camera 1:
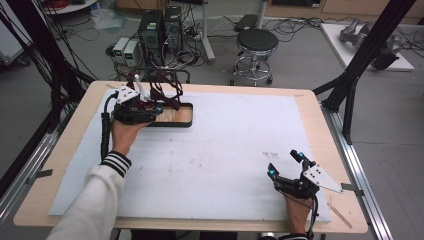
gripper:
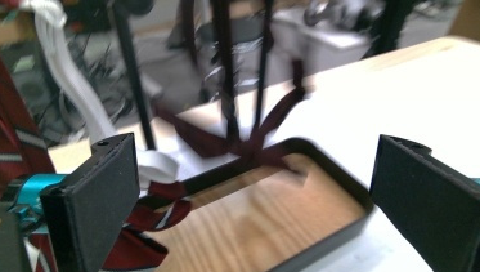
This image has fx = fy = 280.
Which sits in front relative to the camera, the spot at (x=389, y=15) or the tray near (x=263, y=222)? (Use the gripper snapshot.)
the tray near (x=263, y=222)

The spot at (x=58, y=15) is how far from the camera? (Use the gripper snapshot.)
9.3cm

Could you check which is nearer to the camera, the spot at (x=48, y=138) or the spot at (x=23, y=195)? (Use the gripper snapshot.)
the spot at (x=23, y=195)

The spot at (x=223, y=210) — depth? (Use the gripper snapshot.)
23.2cm

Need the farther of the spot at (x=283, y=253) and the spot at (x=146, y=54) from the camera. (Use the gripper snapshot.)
the spot at (x=146, y=54)

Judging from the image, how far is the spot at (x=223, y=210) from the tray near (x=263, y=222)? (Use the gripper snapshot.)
3.4cm

